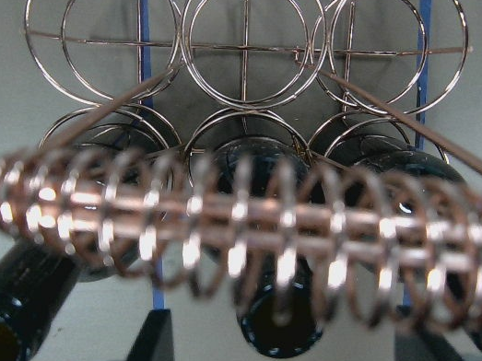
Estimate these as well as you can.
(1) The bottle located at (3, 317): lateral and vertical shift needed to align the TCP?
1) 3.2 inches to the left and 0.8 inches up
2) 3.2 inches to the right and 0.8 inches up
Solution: 1
